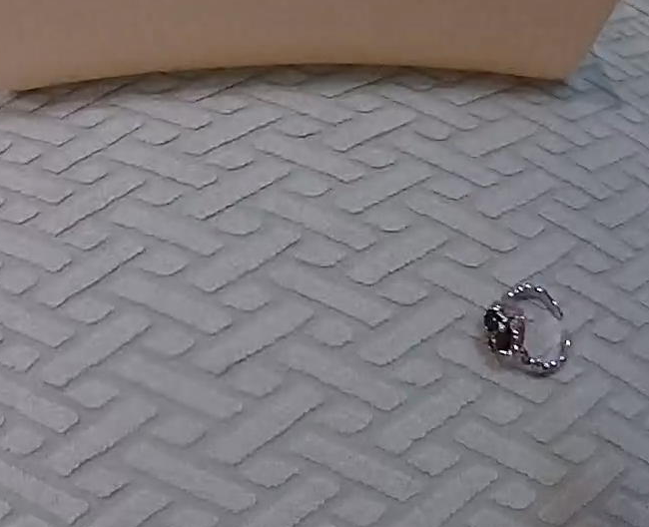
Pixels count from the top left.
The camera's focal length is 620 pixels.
The spot at column 359, row 391 appears at a camera distance of 12.7 centimetres.
Measured from the camera, the spot at column 183, row 405 is 12.2 centimetres away.
Of the spot at column 9, row 325 and the spot at column 611, row 287, the more distant from the viewpoint is the spot at column 611, row 287.
